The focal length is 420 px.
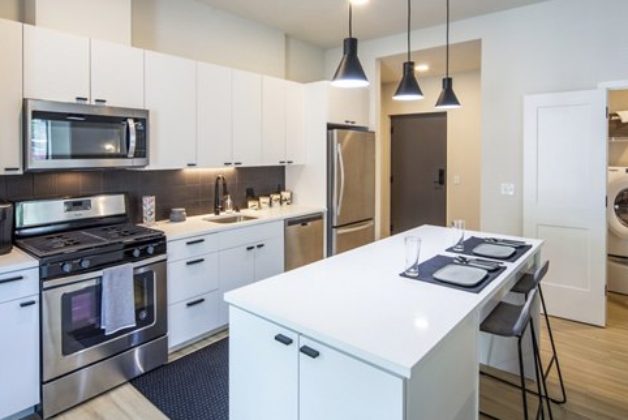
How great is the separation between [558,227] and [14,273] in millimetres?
4260

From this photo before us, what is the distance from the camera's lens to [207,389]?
2.64 m

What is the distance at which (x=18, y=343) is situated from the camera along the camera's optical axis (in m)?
2.17

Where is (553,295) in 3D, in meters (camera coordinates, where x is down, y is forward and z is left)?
(0.81, 4.06, -2.25)

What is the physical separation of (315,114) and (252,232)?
5.31 ft

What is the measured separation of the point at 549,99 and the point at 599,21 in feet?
2.40

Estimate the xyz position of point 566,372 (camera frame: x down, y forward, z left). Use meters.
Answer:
(1.13, 2.99, -1.75)

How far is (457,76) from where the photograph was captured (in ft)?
20.4

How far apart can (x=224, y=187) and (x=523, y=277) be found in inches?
108

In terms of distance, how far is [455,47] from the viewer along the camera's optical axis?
4776 millimetres

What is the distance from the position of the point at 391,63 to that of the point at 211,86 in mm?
2671

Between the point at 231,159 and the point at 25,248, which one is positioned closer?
the point at 25,248

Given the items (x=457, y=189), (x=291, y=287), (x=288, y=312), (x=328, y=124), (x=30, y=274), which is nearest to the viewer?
(x=288, y=312)

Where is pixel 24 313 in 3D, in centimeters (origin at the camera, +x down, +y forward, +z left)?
(56, 218, 157)

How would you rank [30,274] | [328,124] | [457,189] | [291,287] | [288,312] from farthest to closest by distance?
[457,189] → [328,124] → [30,274] → [291,287] → [288,312]

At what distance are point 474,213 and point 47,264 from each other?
552cm

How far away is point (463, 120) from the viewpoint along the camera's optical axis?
6.22 m

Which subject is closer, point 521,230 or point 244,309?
point 244,309

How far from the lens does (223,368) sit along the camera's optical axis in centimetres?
292

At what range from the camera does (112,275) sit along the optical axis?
253 cm

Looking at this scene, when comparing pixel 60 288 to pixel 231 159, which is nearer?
pixel 60 288

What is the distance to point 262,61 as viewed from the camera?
4.62 m

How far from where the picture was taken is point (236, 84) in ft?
12.6
